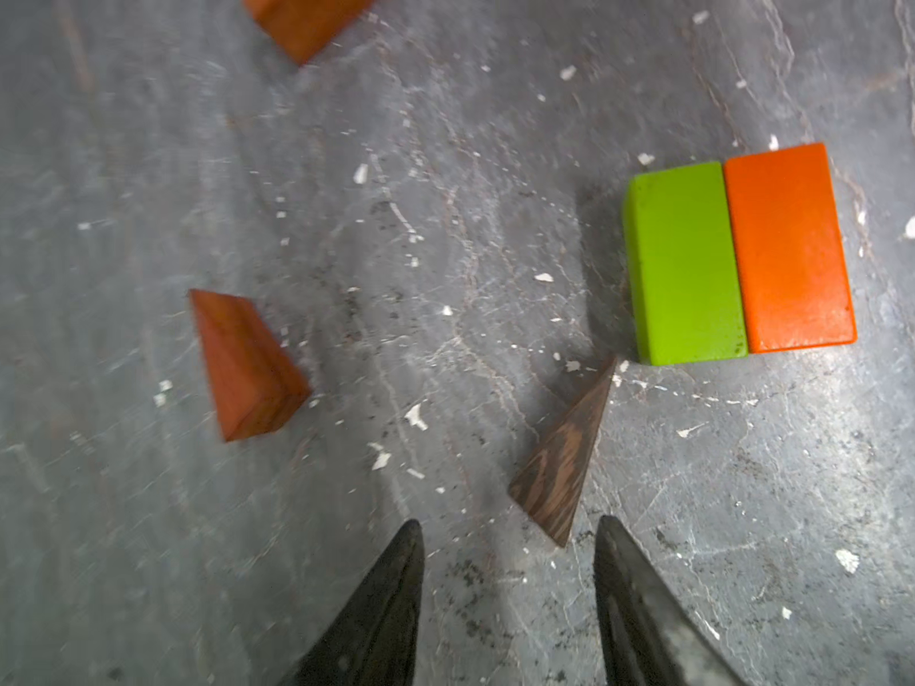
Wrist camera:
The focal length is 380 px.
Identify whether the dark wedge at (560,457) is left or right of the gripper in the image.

right

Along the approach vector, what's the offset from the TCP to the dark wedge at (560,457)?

3 centimetres

